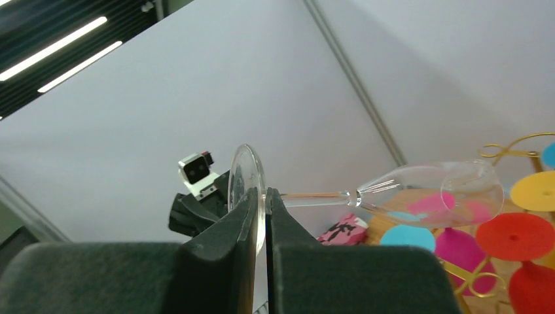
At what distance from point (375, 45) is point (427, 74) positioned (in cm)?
17.7

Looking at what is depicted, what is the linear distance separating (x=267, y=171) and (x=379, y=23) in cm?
54.9

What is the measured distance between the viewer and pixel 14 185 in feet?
2.370

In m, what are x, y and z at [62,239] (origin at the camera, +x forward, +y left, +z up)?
(0.750, 0.572, -0.226)

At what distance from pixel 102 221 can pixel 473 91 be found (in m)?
1.042

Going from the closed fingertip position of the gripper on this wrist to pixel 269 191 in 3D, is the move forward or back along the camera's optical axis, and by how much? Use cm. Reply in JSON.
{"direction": "back", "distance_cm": 1.8}

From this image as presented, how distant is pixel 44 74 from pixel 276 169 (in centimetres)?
344.8

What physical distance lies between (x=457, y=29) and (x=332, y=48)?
16.32 inches

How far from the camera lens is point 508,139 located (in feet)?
2.249

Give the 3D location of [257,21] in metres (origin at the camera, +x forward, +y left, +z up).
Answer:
(0.881, 0.054, 0.420)

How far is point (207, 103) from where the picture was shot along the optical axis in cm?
85.5

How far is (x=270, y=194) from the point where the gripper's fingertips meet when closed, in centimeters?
2.2

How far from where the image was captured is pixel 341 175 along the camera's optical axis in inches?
40.59

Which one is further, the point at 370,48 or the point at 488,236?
the point at 370,48

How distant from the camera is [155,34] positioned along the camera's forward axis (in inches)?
31.19

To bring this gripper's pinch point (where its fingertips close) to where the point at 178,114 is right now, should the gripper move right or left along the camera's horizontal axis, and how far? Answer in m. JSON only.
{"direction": "left", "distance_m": 0.280}

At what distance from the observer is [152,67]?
798 mm

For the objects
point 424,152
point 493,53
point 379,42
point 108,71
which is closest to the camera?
point 493,53

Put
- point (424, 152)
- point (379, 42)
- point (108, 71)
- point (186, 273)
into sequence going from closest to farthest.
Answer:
point (186, 273) < point (108, 71) < point (379, 42) < point (424, 152)

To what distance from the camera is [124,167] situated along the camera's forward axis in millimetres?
800

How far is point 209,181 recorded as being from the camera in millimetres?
484

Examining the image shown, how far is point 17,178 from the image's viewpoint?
0.723m

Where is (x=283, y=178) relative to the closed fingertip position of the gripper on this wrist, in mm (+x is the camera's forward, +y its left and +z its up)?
(810, -36, -60)

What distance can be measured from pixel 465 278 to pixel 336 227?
676 millimetres

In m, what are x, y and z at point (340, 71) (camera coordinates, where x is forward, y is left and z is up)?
(0.991, -0.232, 0.296)

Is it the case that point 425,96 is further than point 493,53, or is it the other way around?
point 425,96

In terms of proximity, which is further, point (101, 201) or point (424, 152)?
point (424, 152)
